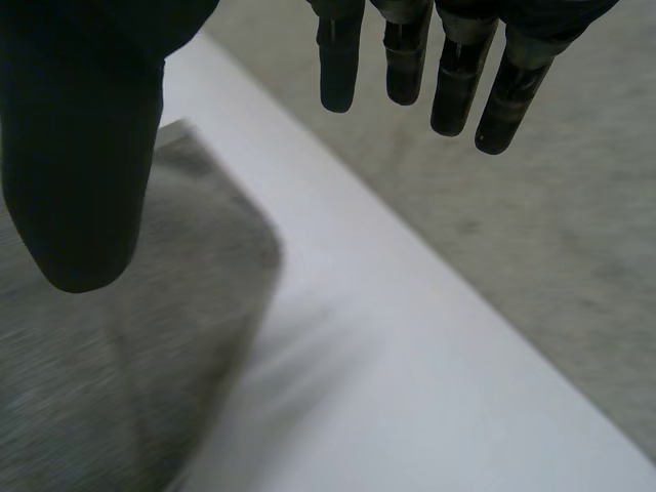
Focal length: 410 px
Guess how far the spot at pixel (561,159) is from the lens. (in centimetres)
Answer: 57.0 centimetres
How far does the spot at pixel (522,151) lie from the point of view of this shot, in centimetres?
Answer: 59.5 centimetres
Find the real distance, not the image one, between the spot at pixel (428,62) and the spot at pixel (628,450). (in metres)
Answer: 0.641 metres
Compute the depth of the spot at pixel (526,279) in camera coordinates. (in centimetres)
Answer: 62.5 centimetres
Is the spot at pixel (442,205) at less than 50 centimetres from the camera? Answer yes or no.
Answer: No
